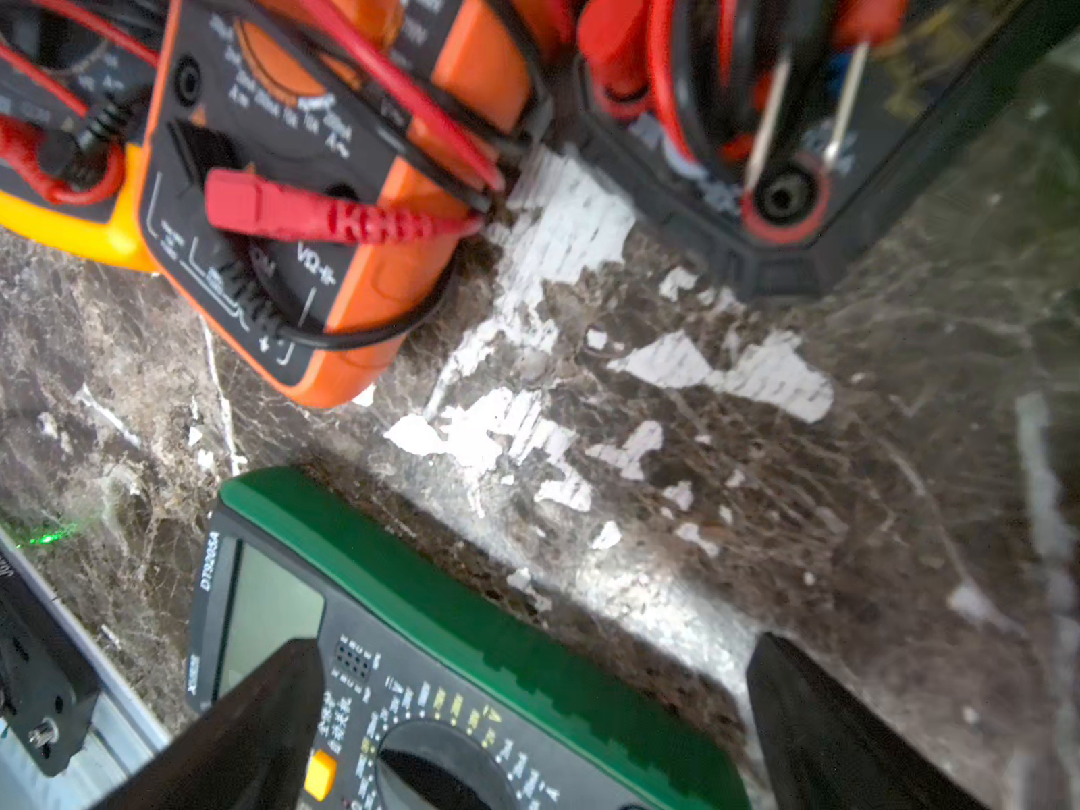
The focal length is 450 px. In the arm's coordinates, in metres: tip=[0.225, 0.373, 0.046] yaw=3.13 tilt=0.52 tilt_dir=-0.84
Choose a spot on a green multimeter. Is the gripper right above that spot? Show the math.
Green multimeter: at (468, 715)
Spot straight below the gripper: (581, 587)
Error right in the picture ≈ -0.022 m
Error up in the picture ≈ -0.024 m
Picture right, in the arm's axes = (cos(yaw), sin(yaw)) = (cos(3.13), sin(3.13)) = (-1.000, 0.012)
Picture up, in the arm's axes = (-sin(yaw), cos(yaw)) = (-0.012, -1.000)
Move = error right · picture right + error up · picture up = -0.022 · (-1.000, 0.012) + (-0.024) · (-0.012, -1.000) = (0.022, 0.024) m
New position = tip + move = (0.225, 0.373) + (0.022, 0.024) = (0.247, 0.397) m
Length of the move = √(0.022² + 0.024²) = 0.033 m
Lined up (within 0.02 m)? 0.033 ≥ 0.02, so no
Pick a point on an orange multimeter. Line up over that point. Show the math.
Orange multimeter: at (311, 200)
Spot straight below the gripper: (581, 587)
Error right in the picture ≈ -0.037 m
Error up in the picture ≈ 0.086 m
Picture right, in the arm's axes = (cos(yaw), sin(yaw)) = (cos(3.13), sin(3.13)) = (-1.000, 0.012)
Picture up, in the arm's axes = (-sin(yaw), cos(yaw)) = (-0.012, -1.000)
Move = error right · picture right + error up · picture up = -0.037 · (-1.000, 0.012) + 0.086 · (-0.012, -1.000) = (0.036, -0.086) m
New position = tip + move = (0.225, 0.373) + (0.036, -0.086) = (0.261, 0.287) m
Length of the move = √(0.036² + (-0.086)²) = 0.093 m
Lined up before moving (within 0.02 m)? 0.093 ≥ 0.02, so no
